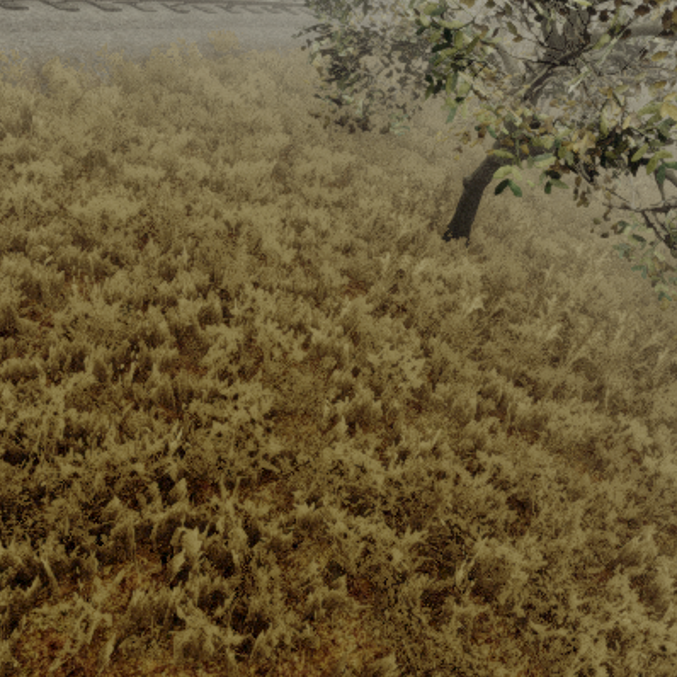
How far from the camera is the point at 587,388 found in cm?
653

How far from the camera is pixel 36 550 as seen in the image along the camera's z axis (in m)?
3.80

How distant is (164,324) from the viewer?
535 centimetres

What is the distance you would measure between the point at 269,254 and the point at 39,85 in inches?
208

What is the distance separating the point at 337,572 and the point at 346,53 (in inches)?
325

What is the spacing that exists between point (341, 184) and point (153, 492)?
6617 millimetres

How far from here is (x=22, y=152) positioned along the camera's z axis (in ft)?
23.4

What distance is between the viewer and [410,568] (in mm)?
4238

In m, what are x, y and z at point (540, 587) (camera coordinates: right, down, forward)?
(1.53, 1.82, 4.21)

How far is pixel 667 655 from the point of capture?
403 cm

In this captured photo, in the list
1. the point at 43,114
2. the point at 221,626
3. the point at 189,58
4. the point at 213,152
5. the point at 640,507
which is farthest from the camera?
the point at 189,58

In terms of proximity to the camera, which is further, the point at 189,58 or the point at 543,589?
the point at 189,58

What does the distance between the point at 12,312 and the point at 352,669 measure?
404 cm

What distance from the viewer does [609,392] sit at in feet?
21.0

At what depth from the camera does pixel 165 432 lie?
462 cm

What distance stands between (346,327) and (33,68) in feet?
22.3

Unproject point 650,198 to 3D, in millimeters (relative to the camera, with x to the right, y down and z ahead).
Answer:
(7500, -3363, 11864)

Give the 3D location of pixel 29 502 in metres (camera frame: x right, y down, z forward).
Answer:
(-1.96, 1.01, 4.03)

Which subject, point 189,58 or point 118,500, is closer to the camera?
point 118,500

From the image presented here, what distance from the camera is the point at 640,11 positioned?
3016 mm

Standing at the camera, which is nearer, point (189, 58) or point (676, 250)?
point (676, 250)

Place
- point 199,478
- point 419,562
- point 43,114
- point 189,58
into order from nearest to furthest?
point 419,562, point 199,478, point 43,114, point 189,58

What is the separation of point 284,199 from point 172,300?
8.94 ft
